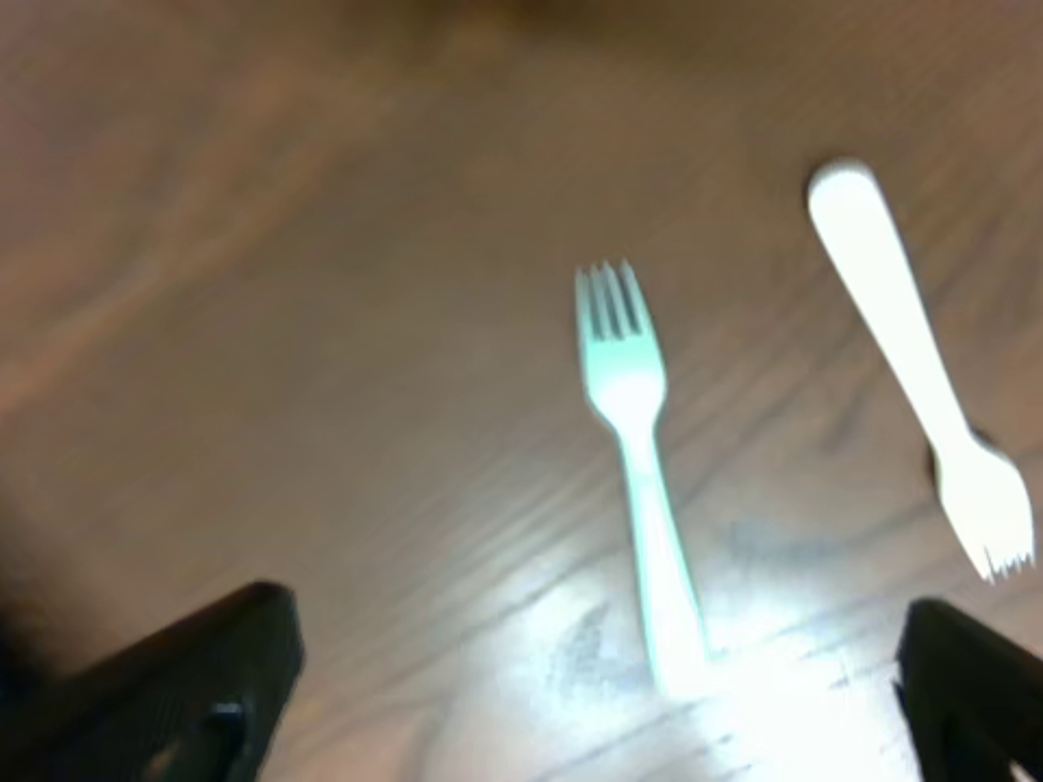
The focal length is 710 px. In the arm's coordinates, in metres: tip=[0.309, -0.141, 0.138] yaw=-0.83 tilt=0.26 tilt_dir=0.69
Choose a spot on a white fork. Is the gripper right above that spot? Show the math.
White fork: pixel (622, 359)
Going straight down, the gripper lands at: (589, 413)
Offset right in the image ≈ 0.011 m
Offset up in the image ≈ 0.020 m
Image right, in the arm's axes = (cos(yaw), sin(yaw)) = (cos(-0.83), sin(-0.83)) = (0.675, -0.738)
Image up, in the arm's axes = (-sin(yaw), cos(yaw)) = (0.738, 0.675)
Move = offset right × image right + offset up × image up = 0.011 × (0.675, -0.738) + 0.020 × (0.738, 0.675) = (0.022, 0.005) m
New position = tip + move = (0.309, -0.141) + (0.022, 0.005) = (0.331, -0.136) m
Distance to move = √(0.022² + 0.005²) = 0.023 m
Lined up (within 0.02 m)? 0.023 ≥ 0.02, so no
